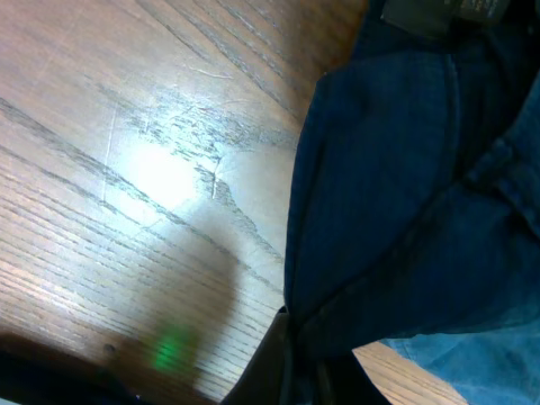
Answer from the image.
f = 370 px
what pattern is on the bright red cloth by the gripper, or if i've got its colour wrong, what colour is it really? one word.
blue
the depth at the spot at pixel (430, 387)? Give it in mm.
244 millimeters
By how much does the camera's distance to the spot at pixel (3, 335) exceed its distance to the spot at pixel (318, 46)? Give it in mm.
62 millimeters
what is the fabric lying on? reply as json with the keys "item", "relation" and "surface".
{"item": "fabric", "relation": "on", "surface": "wooden surface"}
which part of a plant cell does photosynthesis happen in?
the chloroplasts
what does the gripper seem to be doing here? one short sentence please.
it seems to be gripping a piece of clothing or cloth, maybe to fold or move it.
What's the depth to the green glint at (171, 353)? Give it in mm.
230 millimeters
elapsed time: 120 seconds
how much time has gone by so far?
120 seconds
